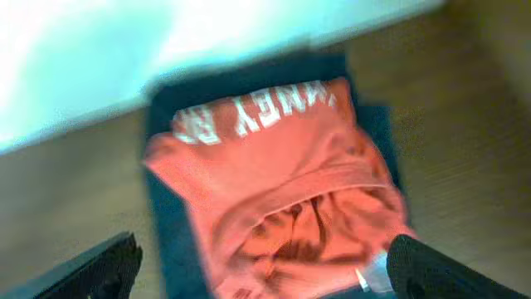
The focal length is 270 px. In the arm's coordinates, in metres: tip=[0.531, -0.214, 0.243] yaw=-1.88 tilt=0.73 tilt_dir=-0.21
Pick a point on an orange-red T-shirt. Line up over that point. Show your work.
Orange-red T-shirt: pixel (282, 167)
Spot straight below the gripper: (279, 237)
Gap right in the image ≈ 0.004 m
Gap up in the image ≈ 0.065 m
Image right, in the arm's axes = (cos(yaw), sin(yaw)) = (cos(-1.88), sin(-1.88)) = (-0.304, -0.953)
Image up, in the arm's axes = (-sin(yaw), cos(yaw)) = (0.953, -0.304)
Move = gap right · image right + gap up · image up = 0.004 · (-0.304, -0.953) + 0.065 · (0.953, -0.304) = (0.061, -0.024) m
New position = tip + move = (0.531, -0.214) + (0.061, -0.024) = (0.592, -0.238) m
Length of the move = √(0.061² + (-0.024)²) = 0.066 m
Lined up already (within 0.02 m)? 0.066 ≥ 0.02, so no
